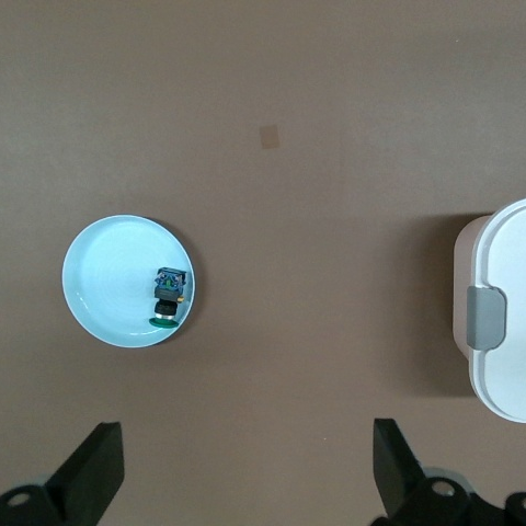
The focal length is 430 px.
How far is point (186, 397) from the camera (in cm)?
62.2
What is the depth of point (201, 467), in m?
0.636
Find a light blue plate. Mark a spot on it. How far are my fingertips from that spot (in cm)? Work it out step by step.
Where the fingertips would meet: pixel (250, 428), depth ≈ 16.4 cm
Light blue plate: pixel (114, 260), depth ≈ 59.6 cm
Ahead = object depth − fingertip depth = 59.6 − 16.4 = 43.2 cm
Right of the fingertips ≈ -21.9 cm
Down from the fingertips ≈ -7.3 cm
Total distance = √(ahead² + right² + down²) = √(43.2² + (-21.9)² + (-7.3)²) = 49.0 cm
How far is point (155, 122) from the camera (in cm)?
57.0
